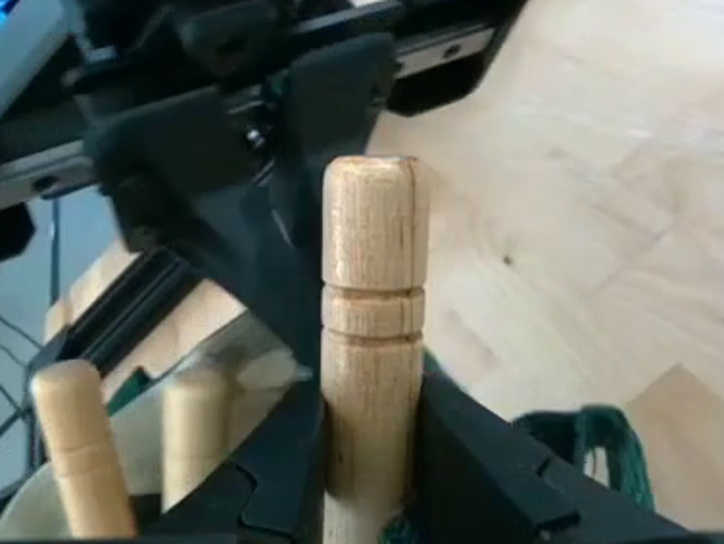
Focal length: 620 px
Operator: Camera-to-spot at (628, 243) range? Report lengths in inches. Roughly is fine. Answer in JSON.
Robot: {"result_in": 11}
Operator: From the spot at (202, 320), how far is the spot at (628, 243)? Report lengths in inches. Roughly is fine. Answer in JSON.
Robot: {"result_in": 11}
Operator: the depth at the spot at (611, 20)? Report lengths in inches. Roughly is fine. Answer in JSON.
Robot: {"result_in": 14}
Operator: How far is the spot at (41, 91) from where the picture was taken? Report lengths in inches. Roughly is fine. Answer in JSON.
Robot: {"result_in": 26}
Operator: The spot at (202, 320) is how far from the camera? Report lengths in inches. Roughly is fine. Answer in JSON.
Robot: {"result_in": 17}
Operator: Tell me the distance from the viewpoint to the spot at (502, 408). Report lengths in inches. Roughly is fine. Answer in JSON.
Robot: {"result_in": 10}
Operator: What's the depth of the spot at (469, 49) in this frame? Report lengths in inches. Roughly is fine. Answer in JSON.
Robot: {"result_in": 7}
Operator: How much distance separates the camera from the spot at (342, 83)? Report lengths in inches. Roughly is fine. Answer in JSON.
Robot: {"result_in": 6}
